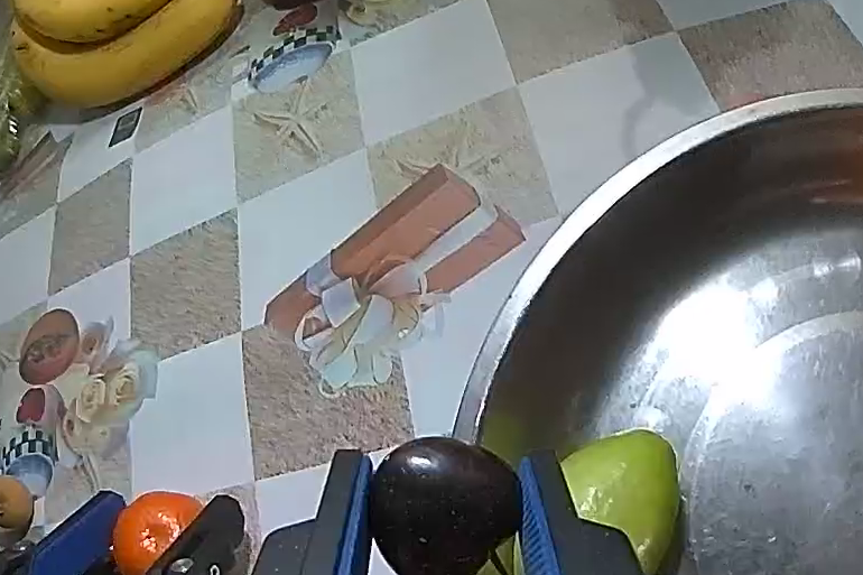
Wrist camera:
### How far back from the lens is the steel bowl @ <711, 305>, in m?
around 0.199 metres

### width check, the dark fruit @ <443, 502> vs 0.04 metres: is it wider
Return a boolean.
false

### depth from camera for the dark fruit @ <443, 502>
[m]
around 0.108 metres

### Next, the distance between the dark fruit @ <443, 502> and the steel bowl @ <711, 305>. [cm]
around 12.7 centimetres

